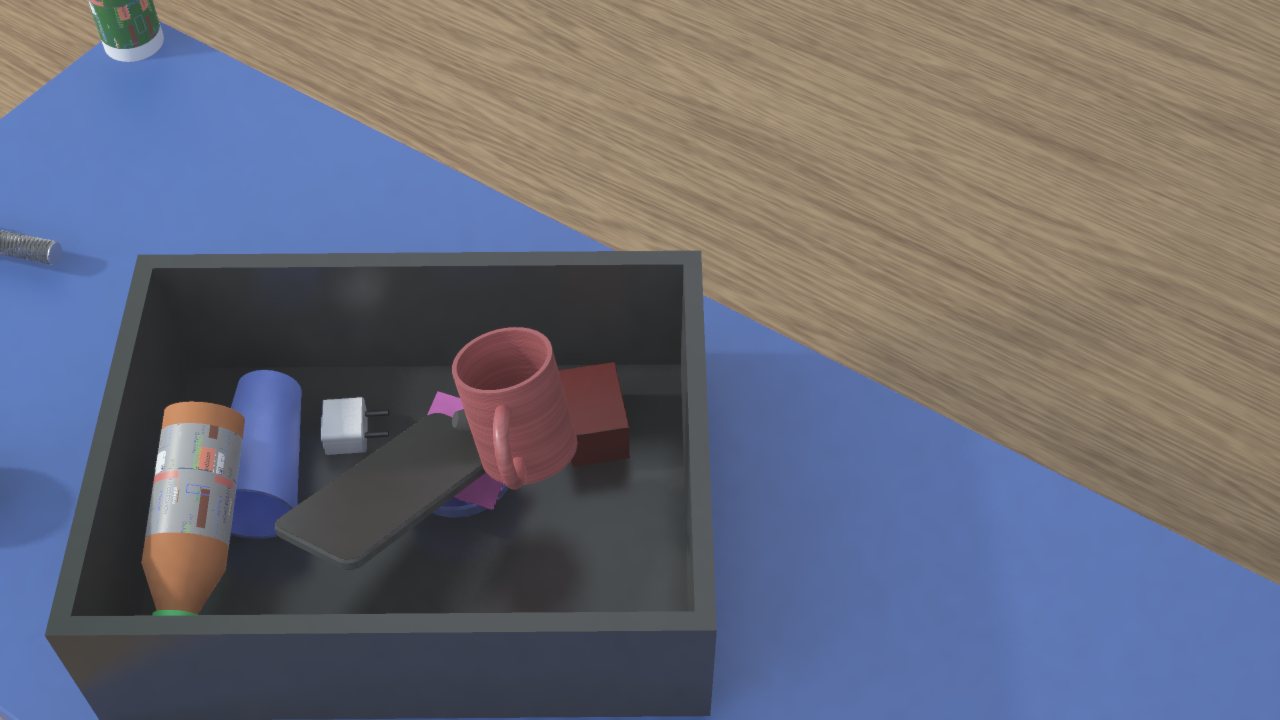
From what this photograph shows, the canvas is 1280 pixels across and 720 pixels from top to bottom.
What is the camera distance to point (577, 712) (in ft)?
3.385

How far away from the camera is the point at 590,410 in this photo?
113.3 centimetres

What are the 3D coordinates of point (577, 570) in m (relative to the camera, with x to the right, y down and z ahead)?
(-0.043, 0.146, 1.101)

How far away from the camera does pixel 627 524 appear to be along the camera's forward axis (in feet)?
3.684

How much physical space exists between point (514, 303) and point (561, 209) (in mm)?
1096

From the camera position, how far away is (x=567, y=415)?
1.036 meters

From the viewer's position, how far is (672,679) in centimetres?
99.4

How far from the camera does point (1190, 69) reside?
240.3 centimetres

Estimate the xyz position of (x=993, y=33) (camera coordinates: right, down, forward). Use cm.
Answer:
(54.8, -50.6, 245.3)

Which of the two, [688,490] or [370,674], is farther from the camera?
[688,490]

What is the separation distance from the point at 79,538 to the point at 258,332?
24.2cm

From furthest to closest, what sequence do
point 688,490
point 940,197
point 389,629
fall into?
point 940,197, point 688,490, point 389,629

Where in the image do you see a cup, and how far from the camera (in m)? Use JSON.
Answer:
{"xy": [266, 452], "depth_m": 1.088}

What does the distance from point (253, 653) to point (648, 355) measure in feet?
1.263

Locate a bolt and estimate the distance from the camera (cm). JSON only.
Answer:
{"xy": [30, 247], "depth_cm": 125.1}

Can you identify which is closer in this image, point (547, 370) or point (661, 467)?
point (547, 370)

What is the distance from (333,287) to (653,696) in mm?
372

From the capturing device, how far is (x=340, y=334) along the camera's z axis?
1.177 metres

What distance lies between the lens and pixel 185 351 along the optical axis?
3.910 ft
